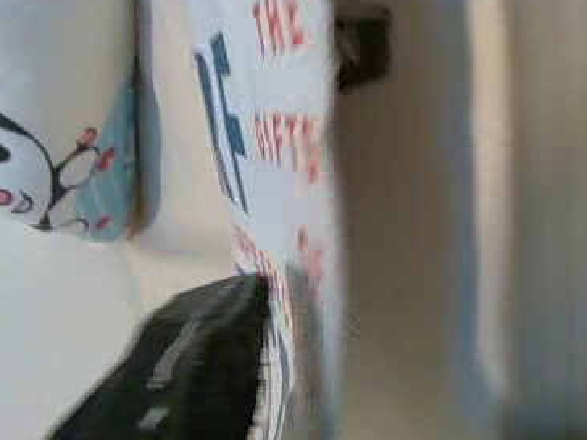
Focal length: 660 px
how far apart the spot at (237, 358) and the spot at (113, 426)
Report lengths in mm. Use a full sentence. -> The actual distance between the spot at (237, 358) and the spot at (113, 426) is close to 20 millimetres.
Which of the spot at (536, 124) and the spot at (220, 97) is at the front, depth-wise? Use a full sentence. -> Between the spot at (220, 97) and the spot at (536, 124), the nearer to the camera turns out to be the spot at (536, 124).
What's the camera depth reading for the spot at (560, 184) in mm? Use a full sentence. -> The distance between the lens and the spot at (560, 184) is 69 millimetres.
